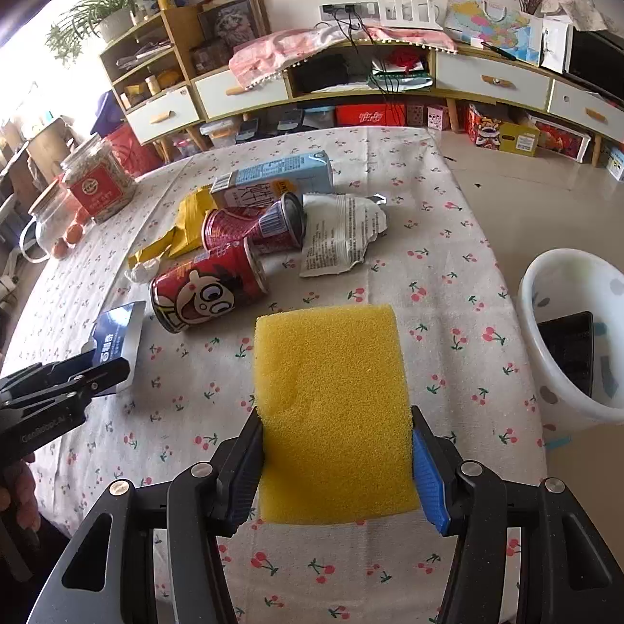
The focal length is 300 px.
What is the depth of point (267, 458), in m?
0.101
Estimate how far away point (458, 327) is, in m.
0.203
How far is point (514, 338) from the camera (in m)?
0.192
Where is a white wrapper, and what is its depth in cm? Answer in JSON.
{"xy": [342, 235], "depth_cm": 22.9}
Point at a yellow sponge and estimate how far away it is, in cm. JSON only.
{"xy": [333, 408], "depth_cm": 10.5}
